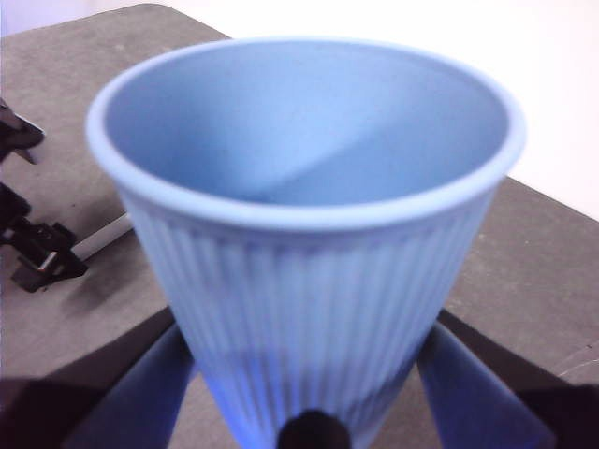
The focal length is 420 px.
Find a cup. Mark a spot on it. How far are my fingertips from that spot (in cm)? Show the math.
Where the fingertips would meet: pixel (306, 304), depth: about 13.4 cm
Cup: pixel (309, 235), depth: about 5.4 cm
Forward = object depth - fingertip depth = 5.4 - 13.4 = -8.0 cm
Right of the fingertips: about 0.0 cm
Down from the fingertips: about -2.4 cm
Total distance = sqrt(forward^2 + right^2 + down^2) = sqrt((-8.0)^2 + 0.0^2 + (-2.4)^2) = 8.4 cm
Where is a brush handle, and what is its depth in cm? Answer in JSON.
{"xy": [101, 237], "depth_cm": 48.3}
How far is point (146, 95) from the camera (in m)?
0.09
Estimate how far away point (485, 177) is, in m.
0.06
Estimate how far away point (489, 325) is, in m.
0.51
